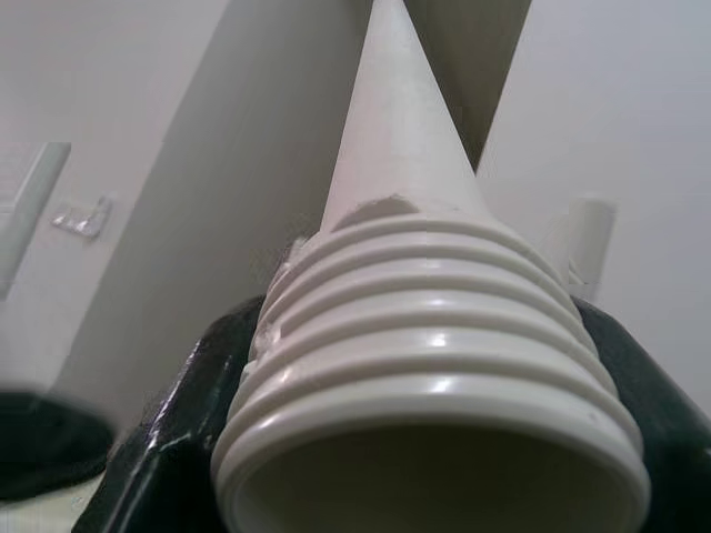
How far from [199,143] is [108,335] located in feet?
1.339

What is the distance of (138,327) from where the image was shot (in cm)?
84.4

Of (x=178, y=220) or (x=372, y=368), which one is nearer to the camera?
(x=372, y=368)

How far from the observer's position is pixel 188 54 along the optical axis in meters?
0.874

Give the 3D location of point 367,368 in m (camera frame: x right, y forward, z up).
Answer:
(0.001, 0.053, -0.013)

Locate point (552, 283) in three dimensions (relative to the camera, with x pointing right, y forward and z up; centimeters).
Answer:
(2.8, 6.3, -0.3)

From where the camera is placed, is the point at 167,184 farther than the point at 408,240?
Yes

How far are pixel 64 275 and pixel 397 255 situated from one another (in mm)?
969

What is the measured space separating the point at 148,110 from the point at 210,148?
15.3cm

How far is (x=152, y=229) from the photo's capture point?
85.4 centimetres

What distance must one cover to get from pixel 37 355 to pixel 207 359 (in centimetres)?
95.2

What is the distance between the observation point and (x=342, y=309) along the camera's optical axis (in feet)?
0.182

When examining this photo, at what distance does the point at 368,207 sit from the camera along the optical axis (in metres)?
0.065

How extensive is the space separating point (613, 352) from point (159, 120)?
36.81 inches

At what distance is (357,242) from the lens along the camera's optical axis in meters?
0.059

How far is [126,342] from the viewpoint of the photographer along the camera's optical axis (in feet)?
2.774

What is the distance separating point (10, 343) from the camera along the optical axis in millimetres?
835

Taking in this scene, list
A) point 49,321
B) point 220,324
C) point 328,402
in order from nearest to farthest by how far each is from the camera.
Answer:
point 328,402, point 220,324, point 49,321

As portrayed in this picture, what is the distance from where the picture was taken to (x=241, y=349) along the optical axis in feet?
0.223

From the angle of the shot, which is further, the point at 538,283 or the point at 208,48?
the point at 208,48

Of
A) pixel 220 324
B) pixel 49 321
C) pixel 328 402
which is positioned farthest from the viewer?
pixel 49 321

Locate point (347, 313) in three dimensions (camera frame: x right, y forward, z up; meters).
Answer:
(-0.001, 0.055, -0.006)

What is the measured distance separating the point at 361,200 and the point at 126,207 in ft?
2.896
